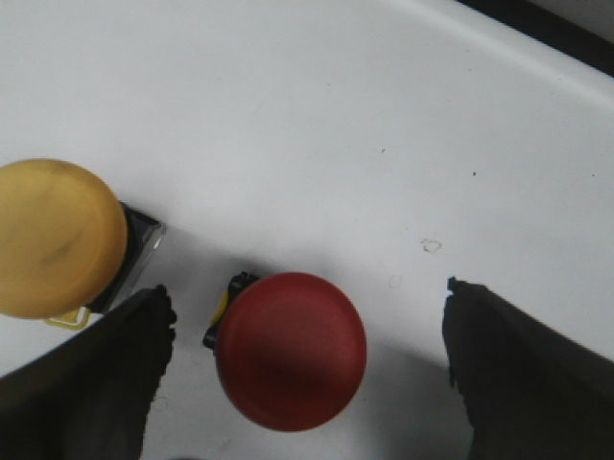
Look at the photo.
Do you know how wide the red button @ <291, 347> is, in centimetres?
Best guess: 3.8 cm.
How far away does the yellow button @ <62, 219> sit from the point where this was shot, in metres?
Maybe 0.114 m.
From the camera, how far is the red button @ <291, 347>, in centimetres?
Close to 11.9 cm.
